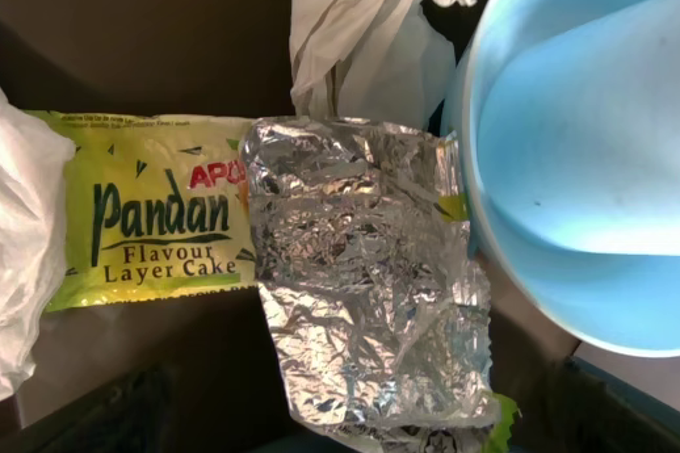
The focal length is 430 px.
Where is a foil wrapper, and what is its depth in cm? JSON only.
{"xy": [373, 284], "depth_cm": 10.6}
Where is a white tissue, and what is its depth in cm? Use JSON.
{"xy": [3, 156], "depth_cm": 9.3}
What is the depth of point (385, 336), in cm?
10.5
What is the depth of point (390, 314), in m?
0.11
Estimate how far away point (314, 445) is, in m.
0.14
